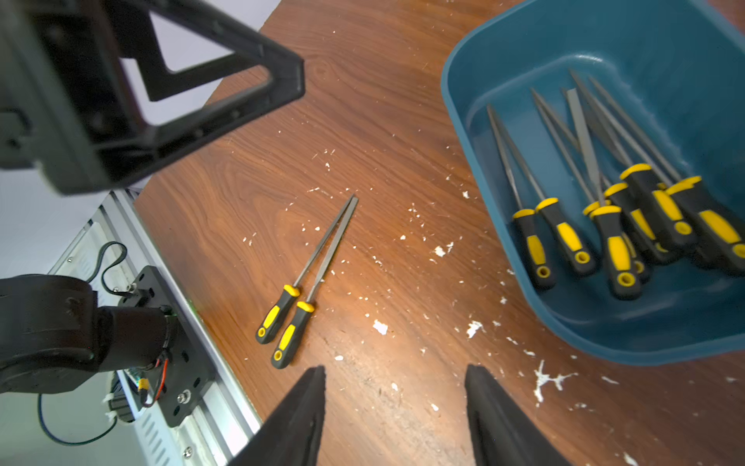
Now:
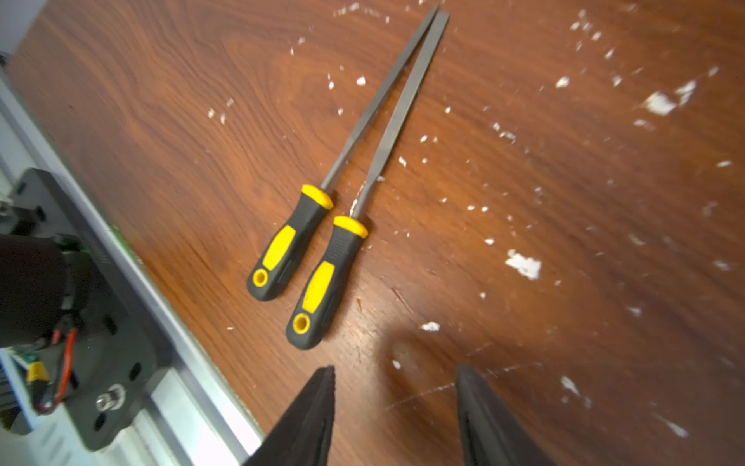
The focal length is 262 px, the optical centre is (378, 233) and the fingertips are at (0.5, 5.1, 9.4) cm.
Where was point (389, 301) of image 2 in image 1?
[321, 345]
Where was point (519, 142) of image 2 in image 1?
[383, 266]
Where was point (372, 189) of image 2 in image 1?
[317, 286]
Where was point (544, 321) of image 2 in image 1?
[387, 355]
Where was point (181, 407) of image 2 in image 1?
[218, 404]
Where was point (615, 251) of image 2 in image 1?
[417, 321]
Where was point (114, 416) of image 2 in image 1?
[183, 408]
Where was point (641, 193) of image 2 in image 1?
[429, 294]
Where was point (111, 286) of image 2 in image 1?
[187, 334]
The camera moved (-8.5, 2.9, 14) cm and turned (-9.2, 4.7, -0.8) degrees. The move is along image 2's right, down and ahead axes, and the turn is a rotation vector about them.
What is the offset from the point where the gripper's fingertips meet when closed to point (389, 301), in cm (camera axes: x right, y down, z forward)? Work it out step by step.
Match in image 1: (321, 345)
Lens distortion: small
Without the rotation = (321, 345) rotated by (9.2, -4.7, 0.8) degrees = (300, 299)
Disparity in x = 300 − 389 = -89 px
Pixels from centre = 300 − 378 = -78 px
Depth = (focal length × move right − pixels from centre × move ahead) / disparity = (262 × (-8.5) − (-78) × 14) / (-89) = (-2227 − (-1092)) / (-89) = -1135 / (-89) = 12.8 cm
Right of the camera ≈ 0.5 cm
Down from the camera ≈ 3.1 cm
Offset = (right, down, depth) − fingertips = (0.5, 3.1, 12.8) − (0.5, 5.1, 9.4) = (0.0, -2.0, 3.4) cm
Would the fingertips close on that exact spot? no
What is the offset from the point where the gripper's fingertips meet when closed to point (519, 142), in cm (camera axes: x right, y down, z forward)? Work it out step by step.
Match in image 1: (383, 266)
Lens distortion: small
Without the rotation = (383, 266) rotated by (9.2, -4.7, 0.8) degrees = (361, 224)
Disparity in x = 361 − 519 = -158 px
Pixels from centre = 361 − 378 = -17 px
Depth = (focal length × move right − pixels from centre × move ahead) / disparity = (262 × (-8.5) − (-17) × 14) / (-158) = (-2227 − (-238)) / (-158) = -1989 / (-158) = 12.6 cm
Right of the camera ≈ 6.8 cm
Down from the camera ≈ -4.1 cm
Offset = (right, down, depth) − fingertips = (6.8, -4.1, 12.6) − (0.5, 5.1, 9.4) = (6.3, -9.2, 3.2) cm
Would the fingertips close on that exact spot? no
